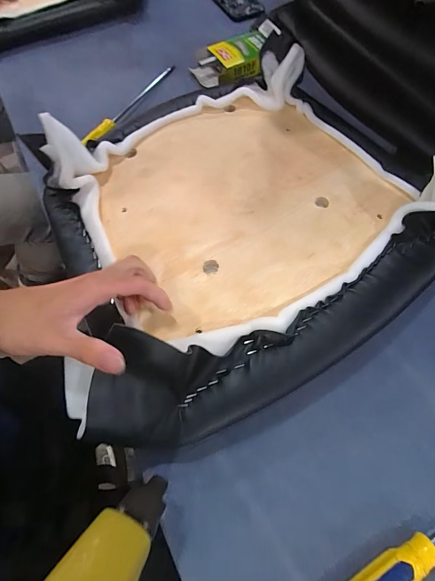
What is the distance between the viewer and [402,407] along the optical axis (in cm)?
35.0

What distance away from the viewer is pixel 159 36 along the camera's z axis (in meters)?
0.656

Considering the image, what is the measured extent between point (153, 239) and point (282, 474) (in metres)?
0.297

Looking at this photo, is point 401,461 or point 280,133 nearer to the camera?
point 401,461

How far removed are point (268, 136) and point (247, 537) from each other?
0.489m

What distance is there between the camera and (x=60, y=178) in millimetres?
398

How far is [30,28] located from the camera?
65.0cm

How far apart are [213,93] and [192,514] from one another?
0.558m

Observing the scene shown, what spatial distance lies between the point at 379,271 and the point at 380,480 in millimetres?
216

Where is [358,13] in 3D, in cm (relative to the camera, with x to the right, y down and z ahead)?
(22.5, -44.0, 46.6)

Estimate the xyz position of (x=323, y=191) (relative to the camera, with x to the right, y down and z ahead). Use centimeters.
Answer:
(14.4, -13.4, 41.4)

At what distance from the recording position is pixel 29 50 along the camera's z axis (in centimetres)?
63.6

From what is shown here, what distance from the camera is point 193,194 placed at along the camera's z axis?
419mm

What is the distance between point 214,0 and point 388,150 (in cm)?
58.7

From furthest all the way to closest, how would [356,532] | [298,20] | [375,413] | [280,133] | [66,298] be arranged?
[298,20]
[280,133]
[375,413]
[356,532]
[66,298]

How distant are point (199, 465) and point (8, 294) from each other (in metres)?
0.247

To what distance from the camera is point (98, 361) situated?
10.07 inches

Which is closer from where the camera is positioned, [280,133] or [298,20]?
[280,133]

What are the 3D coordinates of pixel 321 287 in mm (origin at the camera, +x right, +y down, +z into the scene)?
(116, -5, 351)

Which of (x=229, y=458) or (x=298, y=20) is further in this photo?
(x=298, y=20)

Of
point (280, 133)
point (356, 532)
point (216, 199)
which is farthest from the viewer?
point (280, 133)

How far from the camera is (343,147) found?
0.457 m

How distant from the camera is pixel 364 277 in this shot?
0.357m
